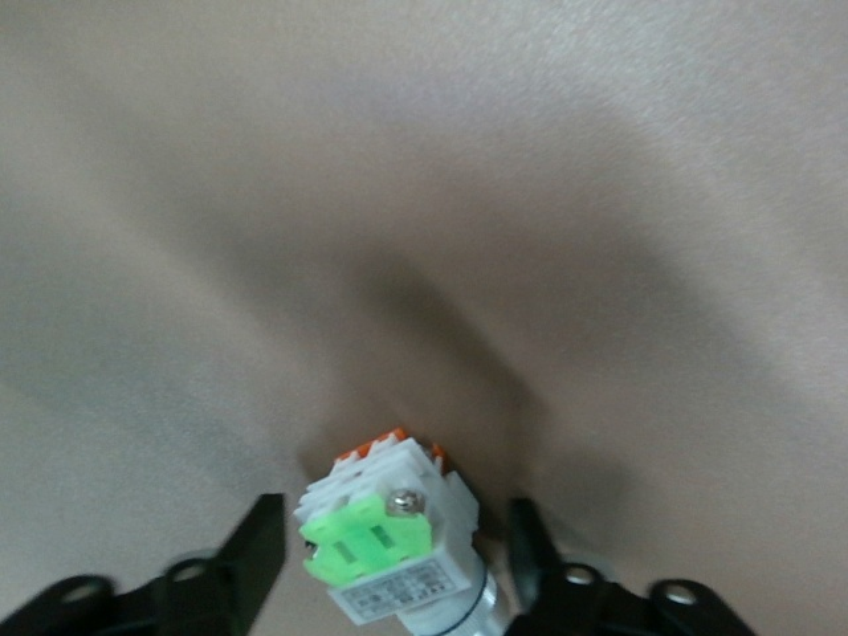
the green-capped grey-white button at column 391, row 549 depth value:
12.7 centimetres
